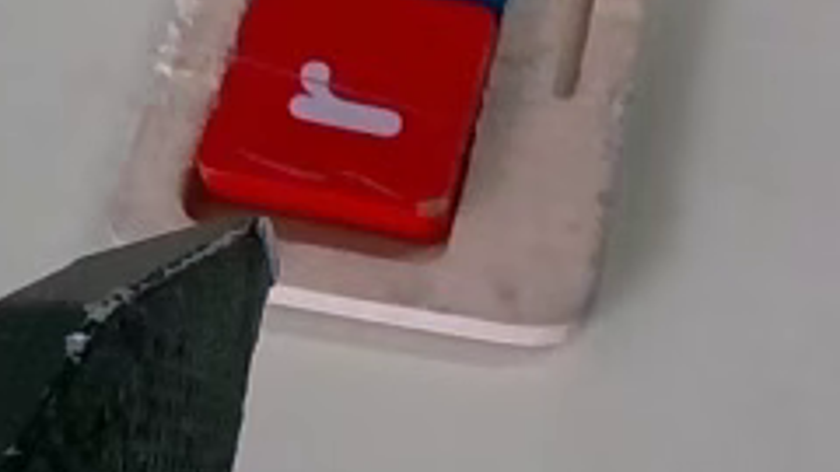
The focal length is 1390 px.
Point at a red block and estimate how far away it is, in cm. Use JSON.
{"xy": [348, 106], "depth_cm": 16.8}
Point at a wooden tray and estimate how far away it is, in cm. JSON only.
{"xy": [509, 281], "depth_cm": 16.6}
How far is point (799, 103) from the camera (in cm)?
18.5
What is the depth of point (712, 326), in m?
0.170
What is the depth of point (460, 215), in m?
0.169
